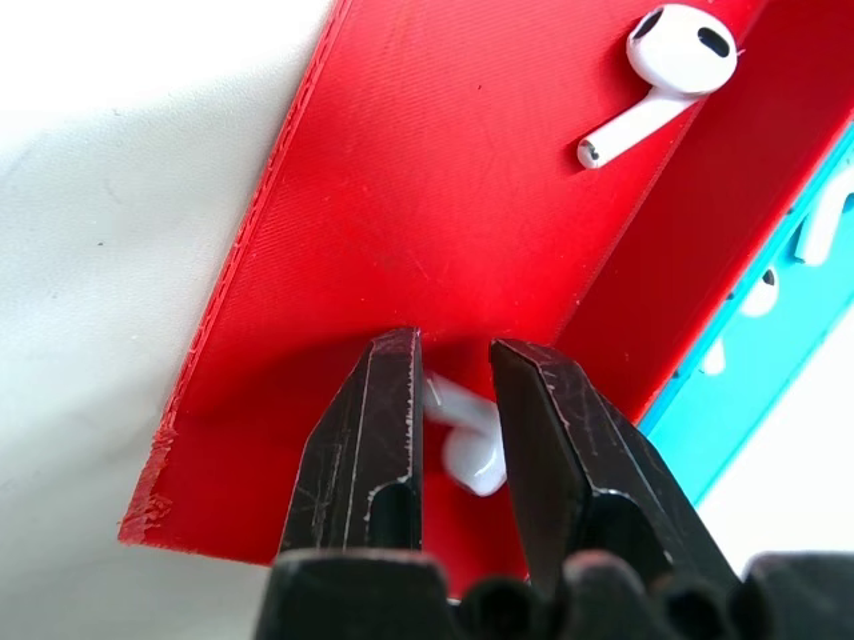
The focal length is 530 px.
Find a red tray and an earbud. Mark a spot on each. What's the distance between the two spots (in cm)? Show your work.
Red tray: pixel (399, 200), depth ≈ 9.7 cm
Earbud: pixel (467, 451), depth ≈ 10.5 cm
Difference in the image plane ≈ 5.0 cm
Depth difference = 10.5 - 9.7 = 0.8 cm
Total distance = √(difference in the image plane² + depth difference²) = √(5.0² + 0.8²) = 5.1 cm
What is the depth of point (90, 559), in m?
0.11
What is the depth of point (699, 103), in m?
0.10
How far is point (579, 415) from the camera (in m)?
0.07
